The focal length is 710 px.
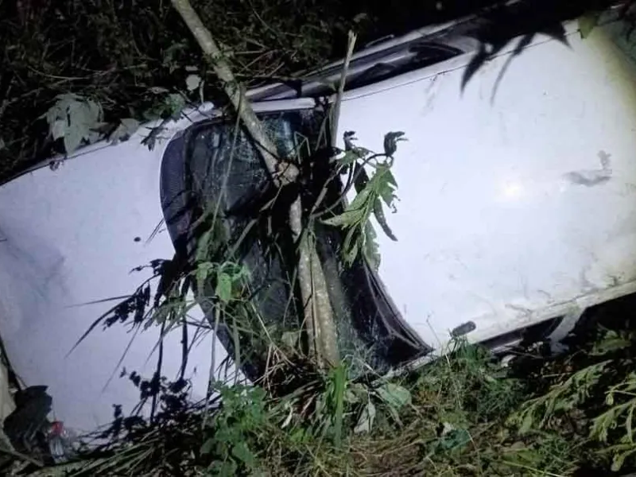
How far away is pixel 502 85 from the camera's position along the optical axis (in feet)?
8.04

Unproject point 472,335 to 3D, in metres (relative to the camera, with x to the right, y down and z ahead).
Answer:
(0.55, 0.35, 2.51)

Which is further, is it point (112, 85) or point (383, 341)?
point (112, 85)

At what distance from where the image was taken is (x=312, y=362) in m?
2.76

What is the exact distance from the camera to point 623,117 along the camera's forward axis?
237 centimetres

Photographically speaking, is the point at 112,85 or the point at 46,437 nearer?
the point at 46,437

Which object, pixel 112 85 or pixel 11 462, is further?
pixel 112 85

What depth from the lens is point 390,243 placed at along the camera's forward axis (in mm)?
2461

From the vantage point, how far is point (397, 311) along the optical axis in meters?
2.50

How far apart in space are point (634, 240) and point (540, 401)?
67 centimetres

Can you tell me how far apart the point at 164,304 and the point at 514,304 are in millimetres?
1256

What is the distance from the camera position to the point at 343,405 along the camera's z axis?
258 cm

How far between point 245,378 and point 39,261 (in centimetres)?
91

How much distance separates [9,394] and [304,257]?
134 centimetres

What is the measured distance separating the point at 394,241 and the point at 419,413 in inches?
28.3

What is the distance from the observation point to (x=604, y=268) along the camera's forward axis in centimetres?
240

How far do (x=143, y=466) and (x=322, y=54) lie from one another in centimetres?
237

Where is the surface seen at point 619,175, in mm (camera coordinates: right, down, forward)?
(1021, -214, 2355)

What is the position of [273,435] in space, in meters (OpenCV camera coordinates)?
(-0.16, 0.72, 2.61)

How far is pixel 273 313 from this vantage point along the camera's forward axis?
2748 mm

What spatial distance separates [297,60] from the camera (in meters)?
3.85
